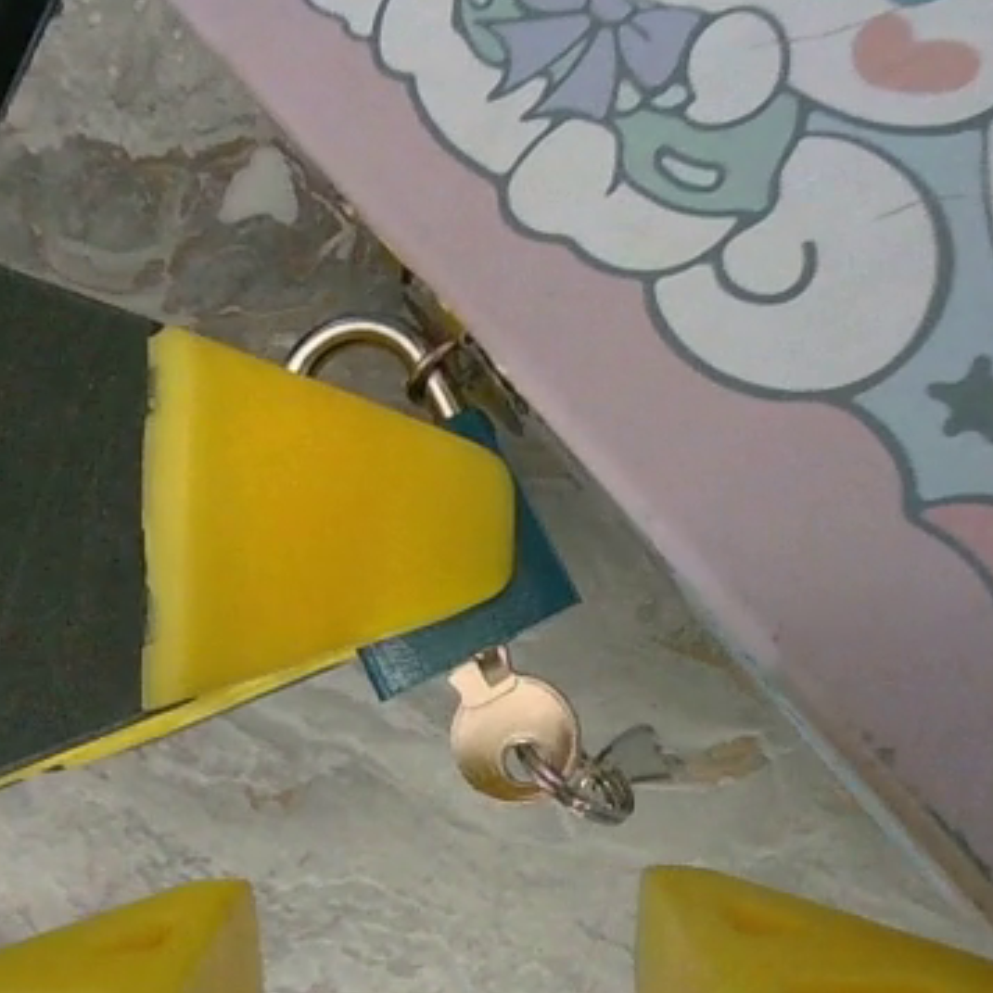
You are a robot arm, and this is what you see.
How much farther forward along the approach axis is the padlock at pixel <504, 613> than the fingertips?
approx. 31 mm
